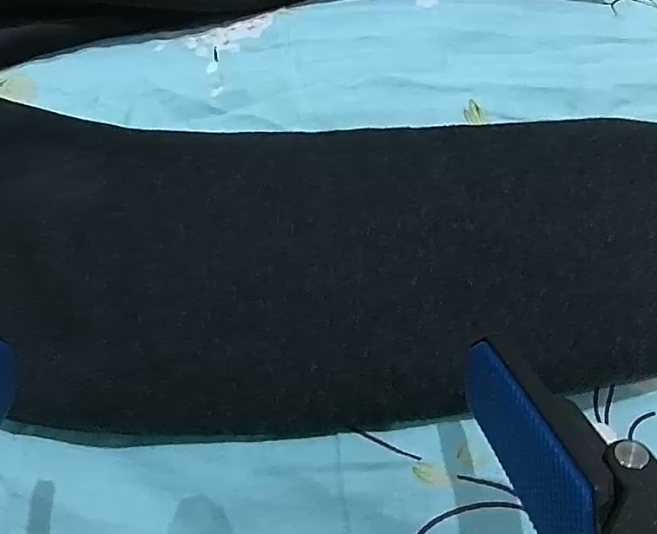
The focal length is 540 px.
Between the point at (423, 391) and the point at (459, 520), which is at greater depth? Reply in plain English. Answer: The point at (423, 391).
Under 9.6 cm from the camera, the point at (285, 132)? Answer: Nope
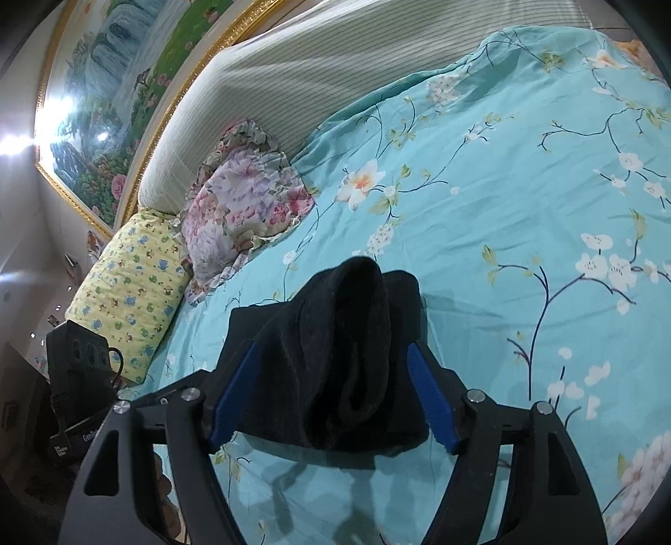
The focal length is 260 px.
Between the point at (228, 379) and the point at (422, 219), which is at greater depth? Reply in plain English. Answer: The point at (422, 219).
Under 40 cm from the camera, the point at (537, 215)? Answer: Yep
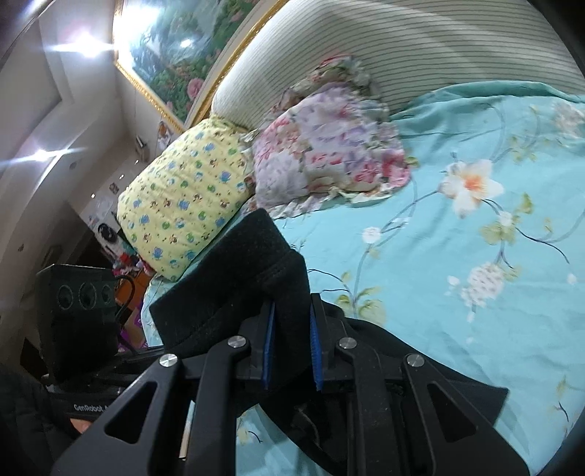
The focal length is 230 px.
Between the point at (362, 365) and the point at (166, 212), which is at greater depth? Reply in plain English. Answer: The point at (166, 212).
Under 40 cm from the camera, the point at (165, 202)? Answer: Nope
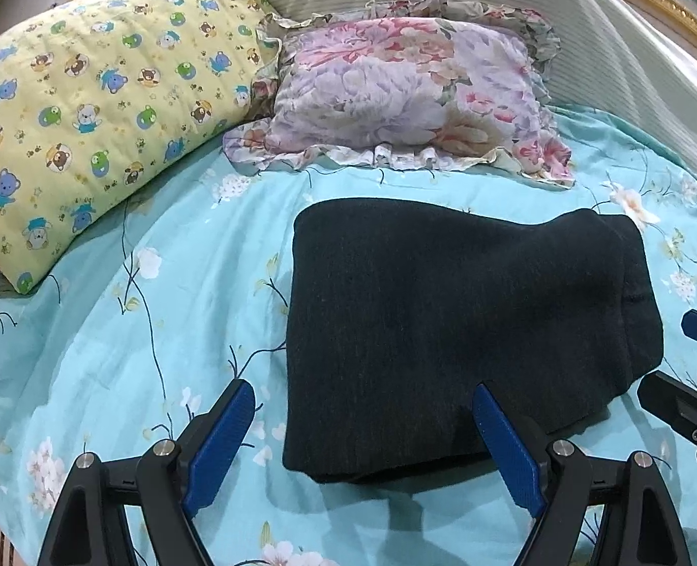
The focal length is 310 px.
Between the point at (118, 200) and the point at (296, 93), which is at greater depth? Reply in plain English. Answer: The point at (296, 93).
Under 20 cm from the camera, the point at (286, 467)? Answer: Yep
